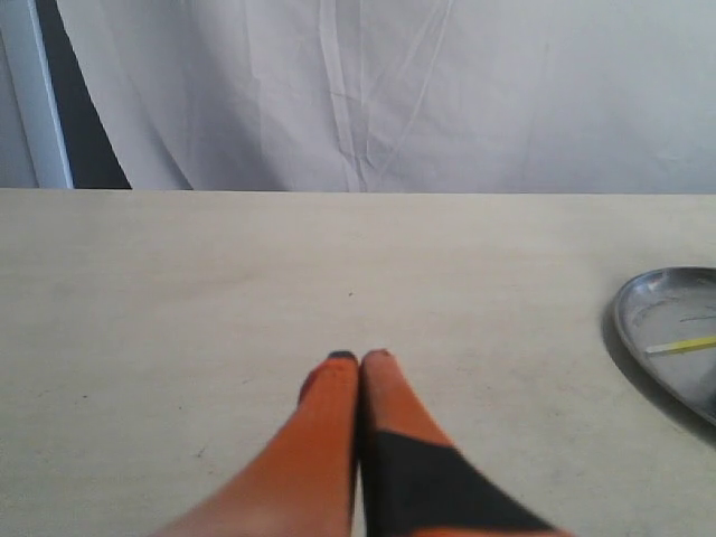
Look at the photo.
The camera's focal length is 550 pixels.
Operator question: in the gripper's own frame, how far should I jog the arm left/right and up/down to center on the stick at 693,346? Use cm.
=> right 26.9 cm, down 16.3 cm
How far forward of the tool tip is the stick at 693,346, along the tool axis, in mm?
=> about 291 mm
